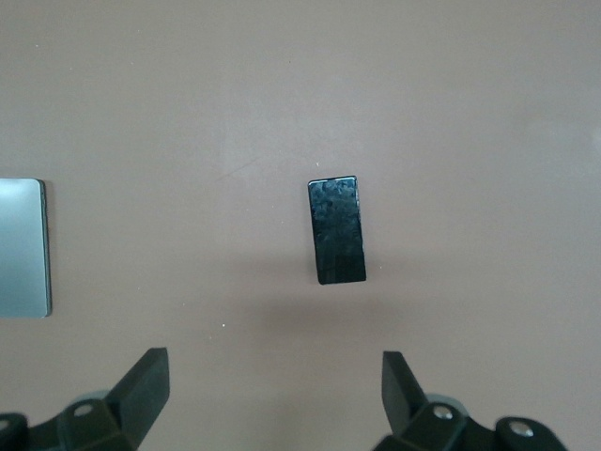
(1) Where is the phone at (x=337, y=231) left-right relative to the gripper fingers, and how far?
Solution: Right: 7 cm.
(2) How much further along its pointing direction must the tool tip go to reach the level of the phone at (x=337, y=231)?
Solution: 38 cm.
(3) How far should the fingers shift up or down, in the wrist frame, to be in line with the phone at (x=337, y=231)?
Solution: Up: 1 cm.
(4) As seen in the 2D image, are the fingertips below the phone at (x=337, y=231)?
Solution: Yes.
